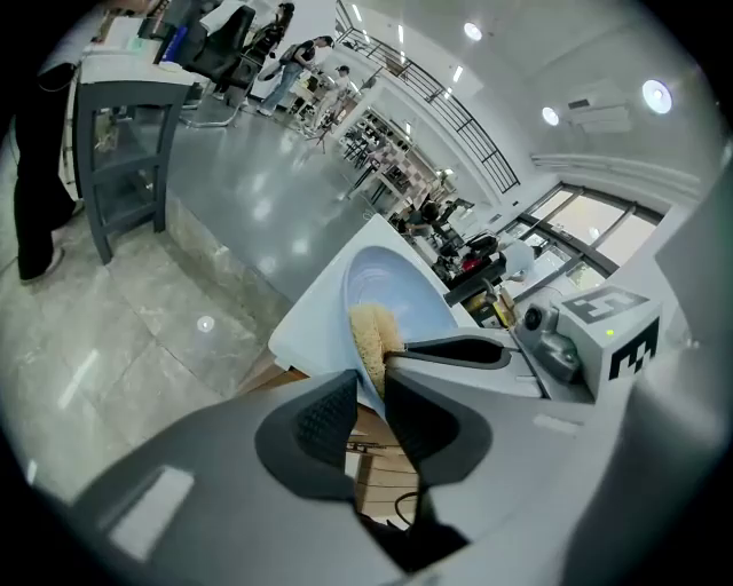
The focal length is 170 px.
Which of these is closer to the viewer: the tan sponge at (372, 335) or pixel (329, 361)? the tan sponge at (372, 335)
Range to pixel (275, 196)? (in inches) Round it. 43 inches
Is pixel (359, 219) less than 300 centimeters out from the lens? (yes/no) yes
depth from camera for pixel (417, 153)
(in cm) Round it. 402 centimeters
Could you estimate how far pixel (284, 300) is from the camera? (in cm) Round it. 76 centimeters
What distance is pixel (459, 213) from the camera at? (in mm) 4566 millimeters
